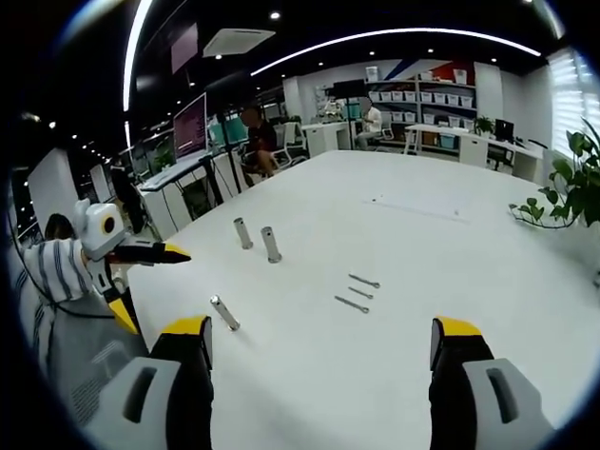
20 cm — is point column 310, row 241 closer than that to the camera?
no
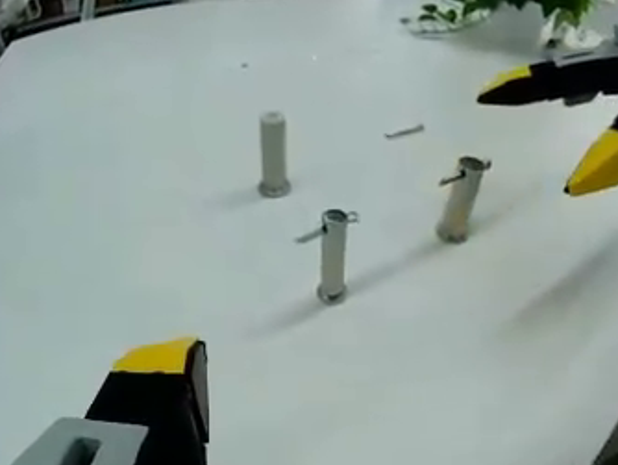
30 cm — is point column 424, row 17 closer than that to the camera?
no
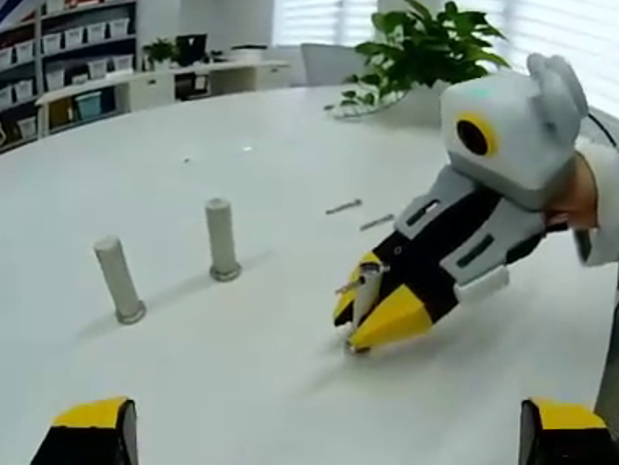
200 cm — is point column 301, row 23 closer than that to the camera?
no
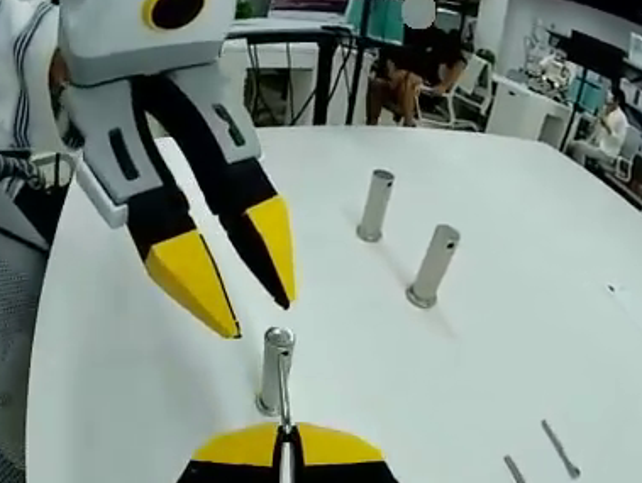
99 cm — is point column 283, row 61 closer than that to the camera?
no
